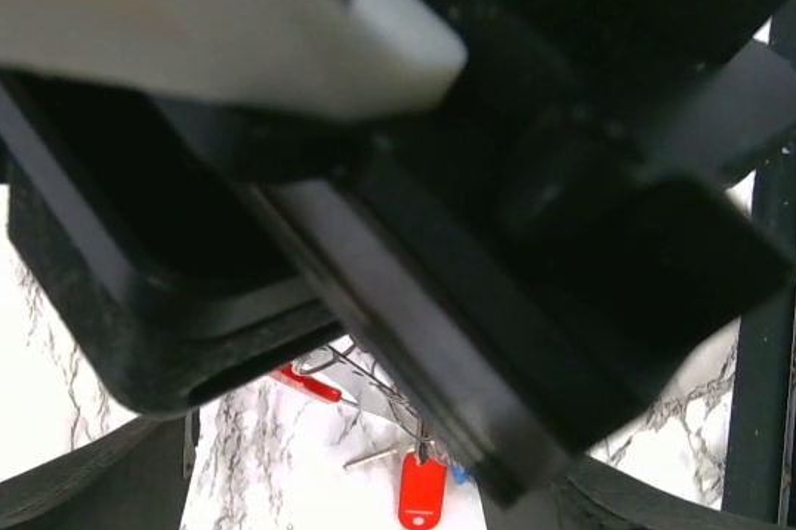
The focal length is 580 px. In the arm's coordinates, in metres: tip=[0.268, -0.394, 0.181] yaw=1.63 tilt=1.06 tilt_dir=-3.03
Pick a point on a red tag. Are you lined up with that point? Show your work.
Red tag: pixel (422, 478)
Spot straight below the gripper: (371, 419)
Error right in the image ≈ 0.026 m
Error up in the image ≈ -0.031 m
Image right, in the arm's axes = (cos(yaw), sin(yaw)) = (cos(1.63), sin(1.63)) = (-0.059, 0.998)
Image up, in the arm's axes = (-sin(yaw), cos(yaw)) = (-0.998, -0.059)
Move = error right × image right + error up × image up = 0.026 × (-0.059, 0.998) + (-0.031) × (-0.998, -0.059) = (0.029, 0.028) m
New position = tip + move = (0.268, -0.394) + (0.029, 0.028) = (0.297, -0.366) m
Distance to move = √(0.029² + 0.028²) = 0.040 m
Lined up (within 0.02 m)? 0.040 ≥ 0.02, so no
